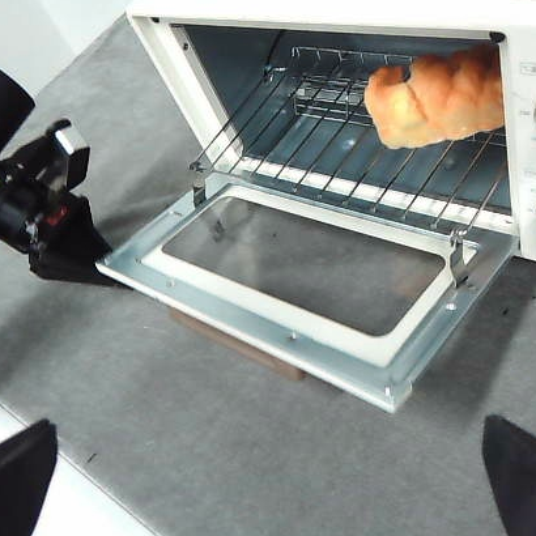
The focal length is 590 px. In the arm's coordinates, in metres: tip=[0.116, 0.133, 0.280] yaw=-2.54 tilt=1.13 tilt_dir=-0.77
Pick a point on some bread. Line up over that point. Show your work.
Bread: at (435, 97)
Going straight down, the gripper lands: below the image
Error right in the image ≈ 0.061 m
Error up in the image ≈ 0.273 m
Image right, in the arm's axes = (cos(yaw), sin(yaw)) = (cos(-2.54), sin(-2.54)) = (-0.824, -0.566)
Image up, in the arm's axes = (-sin(yaw), cos(yaw)) = (0.566, -0.824)
Move = error right · image right + error up · image up = 0.061 · (-0.824, -0.566) + 0.273 · (0.566, -0.824) = (0.104, -0.259) m
Goal = tip + move = (0.116, 0.133) + (0.104, -0.259) = (0.220, -0.126) m
Length of the move = √(0.104² + (-0.259)²) = 0.279 m
Already lined up (within 0.02 m)? 0.279 ≥ 0.02, so no
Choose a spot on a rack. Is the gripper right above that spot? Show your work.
Rack: at (337, 128)
Going straight down, the gripper lands: below the image
Error right in the image ≈ -0.015 m
Error up in the image ≈ 0.385 m
Image right, in the arm's axes = (cos(yaw), sin(yaw)) = (cos(-2.54), sin(-2.54)) = (-0.824, -0.566)
Image up, in the arm's axes = (-sin(yaw), cos(yaw)) = (0.566, -0.824)
Move = error right · image right + error up · image up = -0.015 · (-0.824, -0.566) + 0.385 · (0.566, -0.824) = (0.230, -0.309) m
Goal = tip + move = (0.116, 0.133) + (0.230, -0.309) = (0.346, -0.176) m
Length of the move = √(0.230² + (-0.309)²) = 0.385 m
Lined up (within 0.02 m)? 0.385 ≥ 0.02, so no
